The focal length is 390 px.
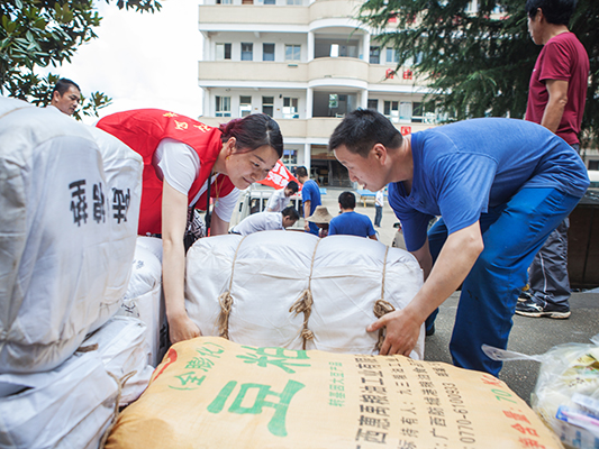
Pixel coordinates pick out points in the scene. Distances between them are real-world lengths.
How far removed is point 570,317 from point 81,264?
2.88 m

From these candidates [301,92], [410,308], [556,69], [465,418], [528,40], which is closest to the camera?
[465,418]

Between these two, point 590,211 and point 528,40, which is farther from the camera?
point 528,40

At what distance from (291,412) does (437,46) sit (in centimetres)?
580

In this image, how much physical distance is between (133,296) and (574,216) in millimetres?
4485

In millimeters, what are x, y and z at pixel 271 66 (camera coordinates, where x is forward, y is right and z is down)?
(18515, -1351, -7516)

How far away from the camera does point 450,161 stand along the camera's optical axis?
1.44 meters

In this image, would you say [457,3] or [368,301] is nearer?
[368,301]

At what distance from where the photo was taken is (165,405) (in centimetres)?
97

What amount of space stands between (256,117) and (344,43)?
20.4m

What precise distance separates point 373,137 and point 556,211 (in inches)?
29.8

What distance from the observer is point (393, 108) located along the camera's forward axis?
20.1m

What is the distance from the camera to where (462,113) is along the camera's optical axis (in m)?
5.57

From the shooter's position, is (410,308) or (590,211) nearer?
(410,308)

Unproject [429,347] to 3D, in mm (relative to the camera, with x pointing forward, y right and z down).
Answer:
(2114, 698, 661)

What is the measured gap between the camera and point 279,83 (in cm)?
1871

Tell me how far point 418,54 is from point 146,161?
558cm

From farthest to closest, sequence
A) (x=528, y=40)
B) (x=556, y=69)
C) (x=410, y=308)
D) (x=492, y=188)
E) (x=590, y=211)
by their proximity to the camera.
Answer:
(x=528, y=40) → (x=590, y=211) → (x=556, y=69) → (x=492, y=188) → (x=410, y=308)

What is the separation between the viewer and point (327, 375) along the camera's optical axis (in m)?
1.14

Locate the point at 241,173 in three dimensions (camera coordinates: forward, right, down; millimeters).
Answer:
(1790, -271, -236)

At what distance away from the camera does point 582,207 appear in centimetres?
412

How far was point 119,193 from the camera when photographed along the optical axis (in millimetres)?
1086

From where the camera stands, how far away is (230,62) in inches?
721
